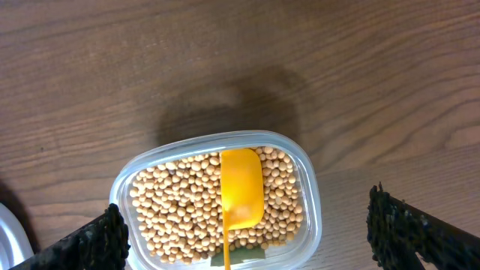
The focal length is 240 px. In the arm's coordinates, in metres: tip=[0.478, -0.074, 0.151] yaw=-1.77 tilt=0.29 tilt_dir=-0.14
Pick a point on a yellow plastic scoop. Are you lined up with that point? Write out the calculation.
Yellow plastic scoop: pixel (241, 172)
Going straight down, the gripper lands at: (240, 163)
Gap right in the image ~ 0.001 m
Gap up in the image ~ -0.007 m
Image right, in the arm's axes = (cos(yaw), sin(yaw)) = (cos(-1.77), sin(-1.77)) = (-0.198, -0.980)
Image up, in the arm's axes = (-sin(yaw), cos(yaw)) = (0.980, -0.198)
Move = gap right * image right + gap up * image up = 0.001 * (-0.198, -0.980) + (-0.007) * (0.980, -0.198) = (-0.007, 0.000) m
Goal = tip + move = (0.478, -0.074) + (-0.007, 0.000) = (0.471, -0.074) m
Distance to move = sqrt((-0.007)**2 + 0.000**2) = 0.007 m
Lined up (within 0.02 m)? 0.007 < 0.02, so yes
